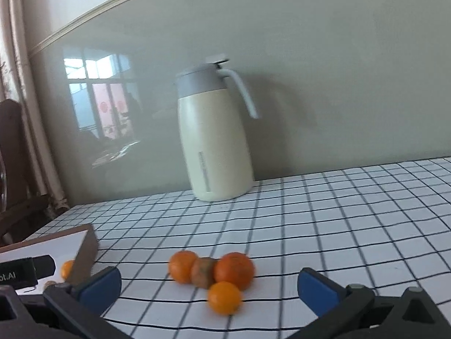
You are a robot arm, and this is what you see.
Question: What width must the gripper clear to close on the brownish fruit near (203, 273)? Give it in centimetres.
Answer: 2.5 cm

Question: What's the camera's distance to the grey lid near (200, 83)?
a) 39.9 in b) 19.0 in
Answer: b) 19.0 in

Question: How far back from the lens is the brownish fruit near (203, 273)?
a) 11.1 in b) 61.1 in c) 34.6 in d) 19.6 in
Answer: a) 11.1 in

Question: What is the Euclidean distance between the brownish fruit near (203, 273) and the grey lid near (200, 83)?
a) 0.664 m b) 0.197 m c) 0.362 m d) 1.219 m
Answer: c) 0.362 m

